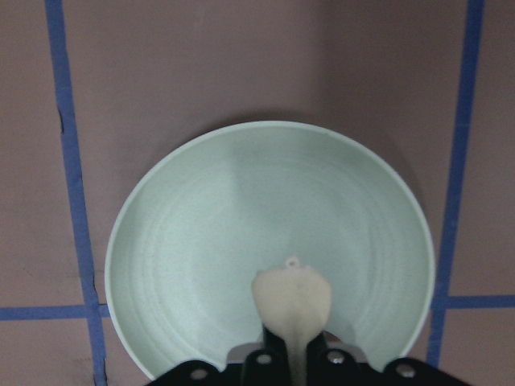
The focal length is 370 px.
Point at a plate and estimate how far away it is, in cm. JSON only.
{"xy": [253, 195], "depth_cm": 23.6}
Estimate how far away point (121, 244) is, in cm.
22.3
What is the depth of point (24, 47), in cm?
21.7
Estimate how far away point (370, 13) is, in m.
0.215
